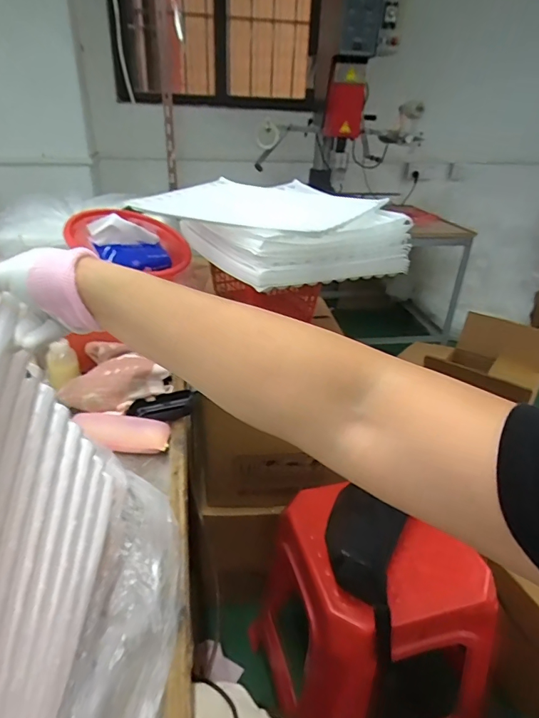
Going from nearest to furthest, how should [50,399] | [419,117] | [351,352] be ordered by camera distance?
[351,352], [50,399], [419,117]

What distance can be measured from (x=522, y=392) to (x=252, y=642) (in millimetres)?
940

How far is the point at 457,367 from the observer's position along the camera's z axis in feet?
4.215

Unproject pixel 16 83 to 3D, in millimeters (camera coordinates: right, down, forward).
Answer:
(-984, -1073, 1746)

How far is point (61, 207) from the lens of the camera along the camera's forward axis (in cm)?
126.0

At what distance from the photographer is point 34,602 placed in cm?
32.8

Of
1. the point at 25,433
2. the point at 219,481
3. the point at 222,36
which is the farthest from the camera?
the point at 222,36

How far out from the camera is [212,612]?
1.067 meters

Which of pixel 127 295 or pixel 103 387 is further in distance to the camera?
pixel 103 387

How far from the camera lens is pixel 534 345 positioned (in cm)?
168.5

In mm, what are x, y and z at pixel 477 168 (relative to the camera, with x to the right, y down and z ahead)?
(984, -903, 2123)

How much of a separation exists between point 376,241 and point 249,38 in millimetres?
2089

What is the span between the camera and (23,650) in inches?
11.98

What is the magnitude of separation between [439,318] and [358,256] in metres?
1.871

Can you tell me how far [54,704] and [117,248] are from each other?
696 millimetres

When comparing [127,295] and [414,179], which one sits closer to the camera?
[127,295]

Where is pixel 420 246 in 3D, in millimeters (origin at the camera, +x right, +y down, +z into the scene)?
(648, -482, 1926)

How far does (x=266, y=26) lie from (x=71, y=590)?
258.5cm

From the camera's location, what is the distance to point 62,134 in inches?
74.55

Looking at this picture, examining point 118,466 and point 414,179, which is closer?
point 118,466

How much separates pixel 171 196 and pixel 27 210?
0.632 meters

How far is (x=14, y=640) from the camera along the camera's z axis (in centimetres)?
29.0

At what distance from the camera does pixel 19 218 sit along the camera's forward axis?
48.90 inches
